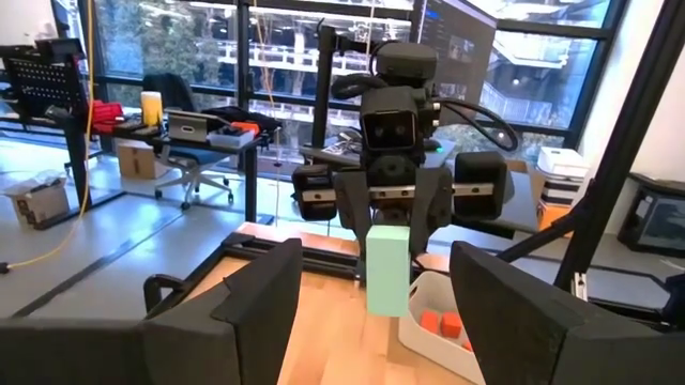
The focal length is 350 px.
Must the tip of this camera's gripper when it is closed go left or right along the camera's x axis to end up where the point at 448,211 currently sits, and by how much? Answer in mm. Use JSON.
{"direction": "right", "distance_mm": 81}

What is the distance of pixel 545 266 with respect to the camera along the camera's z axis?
2.418 metres

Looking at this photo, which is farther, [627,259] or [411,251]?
[627,259]

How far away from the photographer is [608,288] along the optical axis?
226.7 cm

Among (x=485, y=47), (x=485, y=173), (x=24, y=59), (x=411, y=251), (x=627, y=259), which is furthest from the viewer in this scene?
(x=627, y=259)

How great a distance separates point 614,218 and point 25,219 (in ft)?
15.340

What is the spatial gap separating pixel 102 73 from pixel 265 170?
81.67 inches

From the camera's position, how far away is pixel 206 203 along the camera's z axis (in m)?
3.096

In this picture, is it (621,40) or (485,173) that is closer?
(485,173)

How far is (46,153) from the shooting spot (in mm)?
3454

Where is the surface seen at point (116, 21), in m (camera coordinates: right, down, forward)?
(-2.316, -1.755, 3.449)

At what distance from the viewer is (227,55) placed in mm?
3411

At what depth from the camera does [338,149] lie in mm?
1225

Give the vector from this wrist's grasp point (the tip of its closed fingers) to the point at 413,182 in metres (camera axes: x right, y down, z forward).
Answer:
(0.052, -0.031, 0.207)

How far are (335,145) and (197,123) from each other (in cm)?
109.4

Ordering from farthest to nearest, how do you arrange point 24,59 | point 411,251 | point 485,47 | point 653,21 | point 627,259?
point 627,259 → point 653,21 → point 24,59 → point 485,47 → point 411,251

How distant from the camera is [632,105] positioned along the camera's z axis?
560 millimetres

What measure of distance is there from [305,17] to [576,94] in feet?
8.318

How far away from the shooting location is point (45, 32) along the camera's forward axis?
9.957 ft

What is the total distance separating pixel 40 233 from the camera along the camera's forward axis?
2391mm

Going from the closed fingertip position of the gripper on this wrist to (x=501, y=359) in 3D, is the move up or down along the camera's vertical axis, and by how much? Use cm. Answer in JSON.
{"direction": "down", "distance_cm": 1.8}

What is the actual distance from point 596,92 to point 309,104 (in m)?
2.556

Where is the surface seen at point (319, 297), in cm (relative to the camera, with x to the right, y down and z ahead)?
(-5.3, 20.4, 69.3)

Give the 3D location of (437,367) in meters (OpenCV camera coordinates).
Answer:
(0.148, 0.279, 0.559)

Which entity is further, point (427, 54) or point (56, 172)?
point (56, 172)

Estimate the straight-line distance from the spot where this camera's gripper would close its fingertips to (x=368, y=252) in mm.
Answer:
144

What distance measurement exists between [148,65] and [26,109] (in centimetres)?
173.8
